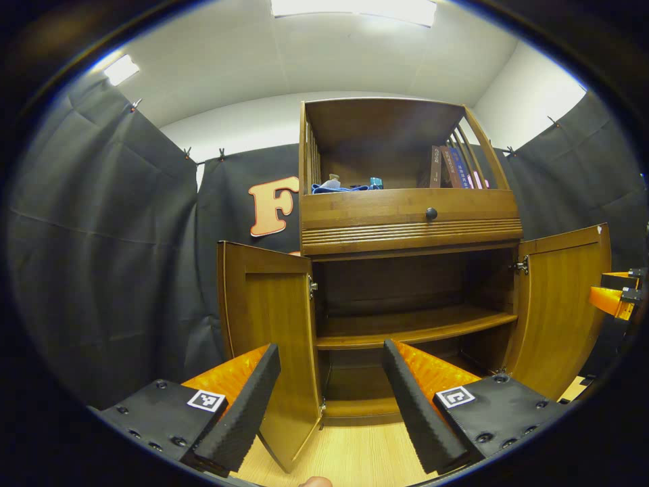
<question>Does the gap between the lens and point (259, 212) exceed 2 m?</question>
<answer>No.</answer>
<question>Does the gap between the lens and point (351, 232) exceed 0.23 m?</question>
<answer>Yes.</answer>
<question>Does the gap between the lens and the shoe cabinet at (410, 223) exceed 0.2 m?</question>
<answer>Yes.</answer>
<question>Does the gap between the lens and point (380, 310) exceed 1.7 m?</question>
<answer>No.</answer>
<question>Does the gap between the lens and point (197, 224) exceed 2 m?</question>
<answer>No.</answer>
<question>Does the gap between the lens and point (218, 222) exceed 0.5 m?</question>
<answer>Yes.</answer>
